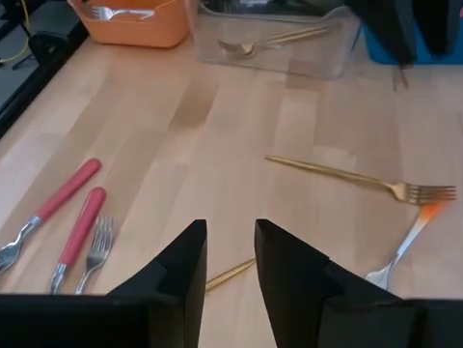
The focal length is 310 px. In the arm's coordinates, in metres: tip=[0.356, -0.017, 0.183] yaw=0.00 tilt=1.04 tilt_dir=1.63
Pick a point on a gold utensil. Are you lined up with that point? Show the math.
Gold utensil: at (417, 194)
Where the gripper would land if lowered straight down: (235, 345)
Error right in the picture: about 0.194 m
Error up in the picture: about 0.131 m
Picture right, in the arm's axes = (cos(yaw), sin(yaw)) = (cos(0.00), sin(0.00)) = (1.000, 0.000)
Picture up, in the arm's axes = (-sin(yaw), cos(yaw)) = (0.000, 1.000)
Move = error right * picture right + error up * picture up = 0.194 * (1.000, 0.000) + 0.131 * (0.000, 1.000) = (0.194, 0.131) m
Goal = tip + move = (0.356, -0.017) + (0.194, 0.131) = (0.550, 0.114) m
Distance to move = sqrt(0.194^2 + 0.131^2) = 0.234 m
Lined up (within 0.02 m)? 0.234 >= 0.02, so no
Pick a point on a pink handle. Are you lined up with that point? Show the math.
Pink handle: at (92, 165)
Where the gripper would land if lowered straight down: (235, 345)
Error right in the picture: about -0.164 m
Error up in the picture: about 0.201 m
Picture right, in the arm's axes = (cos(yaw), sin(yaw)) = (cos(0.00), sin(0.00)) = (1.000, 0.000)
Picture up, in the arm's axes = (-sin(yaw), cos(yaw)) = (0.000, 1.000)
Move = error right * picture right + error up * picture up = -0.164 * (1.000, 0.000) + 0.201 * (0.000, 1.000) = (-0.164, 0.201) m
Goal = tip + move = (0.356, -0.017) + (-0.164, 0.201) = (0.192, 0.184) m
Distance to move = sqrt((-0.164)^2 + 0.201^2) = 0.259 m
Lined up (within 0.02 m)? 0.259 >= 0.02, so no
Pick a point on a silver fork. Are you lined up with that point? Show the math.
Silver fork: at (104, 225)
Where the gripper would land if lowered straight down: (235, 345)
Error right in the picture: about -0.134 m
Error up in the picture: about 0.119 m
Picture right, in the arm's axes = (cos(yaw), sin(yaw)) = (cos(0.00), sin(0.00)) = (1.000, 0.000)
Picture up, in the arm's axes = (-sin(yaw), cos(yaw)) = (0.000, 1.000)
Move = error right * picture right + error up * picture up = -0.134 * (1.000, 0.000) + 0.119 * (0.000, 1.000) = (-0.134, 0.119) m
Goal = tip + move = (0.356, -0.017) + (-0.134, 0.119) = (0.222, 0.102) m
Distance to move = sqrt((-0.134)^2 + 0.119^2) = 0.179 m
Lined up (within 0.02 m)? 0.179 >= 0.02, so no
